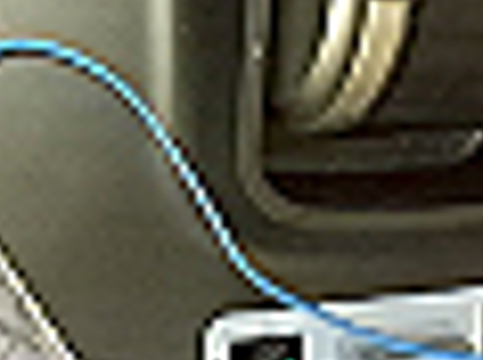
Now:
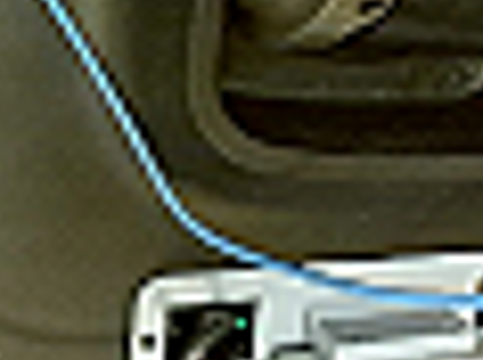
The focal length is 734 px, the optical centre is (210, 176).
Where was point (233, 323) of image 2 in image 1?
[283, 350]
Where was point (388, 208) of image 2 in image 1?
[401, 253]
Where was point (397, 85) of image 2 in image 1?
[402, 155]
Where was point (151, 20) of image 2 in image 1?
[208, 119]
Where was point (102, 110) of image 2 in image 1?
[174, 187]
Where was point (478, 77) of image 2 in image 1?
[467, 145]
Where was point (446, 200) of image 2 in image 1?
[447, 244]
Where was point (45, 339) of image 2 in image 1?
out of view
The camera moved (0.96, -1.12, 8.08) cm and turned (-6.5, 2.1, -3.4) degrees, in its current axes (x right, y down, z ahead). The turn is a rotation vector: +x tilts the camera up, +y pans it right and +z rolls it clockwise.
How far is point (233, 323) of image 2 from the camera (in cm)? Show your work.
In image 1: (283, 350)
Lens distortion: small
Corrected for the turn = (283, 350) rotated by (6.5, -2.1, 3.4) degrees = (247, 267)
Disparity in y = 267 - 323 = -56 px
Pixels from centre = 267 - 176 = 91 px
Depth = (focal length * move down - pixels from centre * move ahead) / disparity = (734 * (-1.12) - 91 * 8.08) / (-56) = (-822.08 - 735.28) / (-56) = -1557.36 / (-56) = 27.8 cm
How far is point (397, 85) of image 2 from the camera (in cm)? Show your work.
In image 1: (402, 155)
Lens distortion: small
Corrected for the turn = (402, 155) rotated by (6.5, -2.1, 3.4) degrees = (378, 82)
Disparity in x = 378 - 397 = -19 px
Pixels from centre = 378 - 210 = 168 px
Depth = (focal length * move right - pixels from centre * move ahead) / disparity = (734 * 0.96 - 168 * 8.08) / (-19) = (704.64 - 1357.44) / (-19) = -652.8 / (-19) = 34.4 cm
